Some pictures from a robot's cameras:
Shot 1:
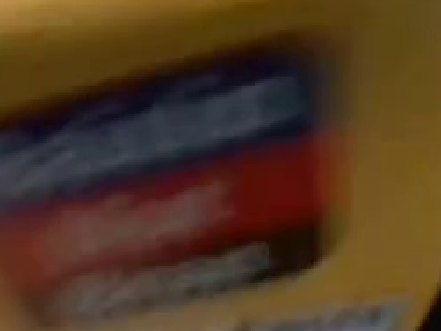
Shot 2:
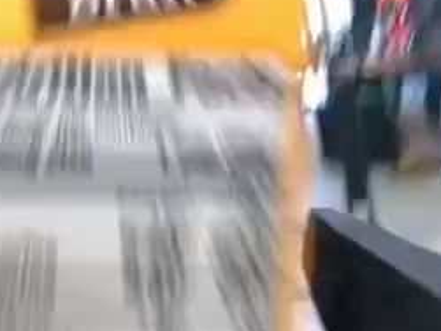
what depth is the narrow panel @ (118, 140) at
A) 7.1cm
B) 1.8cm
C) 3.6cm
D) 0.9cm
A
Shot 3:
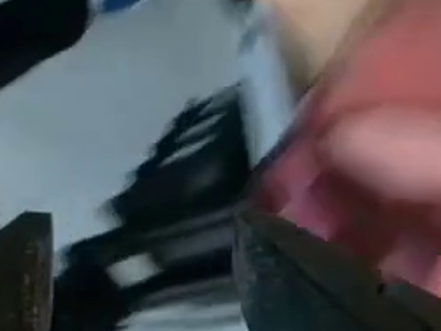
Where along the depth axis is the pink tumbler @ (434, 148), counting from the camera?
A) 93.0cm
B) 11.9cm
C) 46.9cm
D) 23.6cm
D
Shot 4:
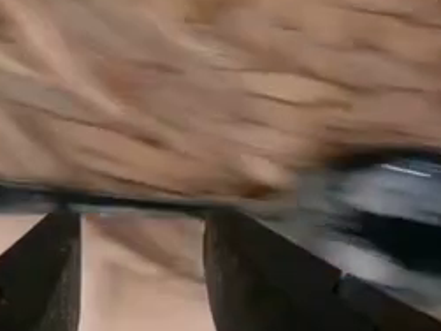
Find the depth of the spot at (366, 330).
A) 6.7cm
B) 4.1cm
A
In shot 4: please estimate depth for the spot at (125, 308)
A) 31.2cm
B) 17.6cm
B
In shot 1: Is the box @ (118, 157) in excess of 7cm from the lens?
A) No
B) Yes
A
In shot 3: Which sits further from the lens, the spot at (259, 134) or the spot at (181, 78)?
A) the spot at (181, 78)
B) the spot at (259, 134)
A
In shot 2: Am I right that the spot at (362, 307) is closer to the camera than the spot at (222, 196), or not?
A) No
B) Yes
A
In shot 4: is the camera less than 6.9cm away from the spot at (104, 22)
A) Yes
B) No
B
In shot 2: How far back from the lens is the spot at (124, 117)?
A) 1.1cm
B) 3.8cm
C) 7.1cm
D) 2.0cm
C
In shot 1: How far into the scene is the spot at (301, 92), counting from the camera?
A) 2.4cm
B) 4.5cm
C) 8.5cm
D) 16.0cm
B
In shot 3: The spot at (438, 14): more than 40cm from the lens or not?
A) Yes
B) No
B
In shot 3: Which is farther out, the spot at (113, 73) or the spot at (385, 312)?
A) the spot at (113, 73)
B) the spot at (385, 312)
A
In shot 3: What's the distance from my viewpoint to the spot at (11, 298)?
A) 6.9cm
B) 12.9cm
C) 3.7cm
A
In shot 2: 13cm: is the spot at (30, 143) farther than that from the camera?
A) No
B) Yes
A
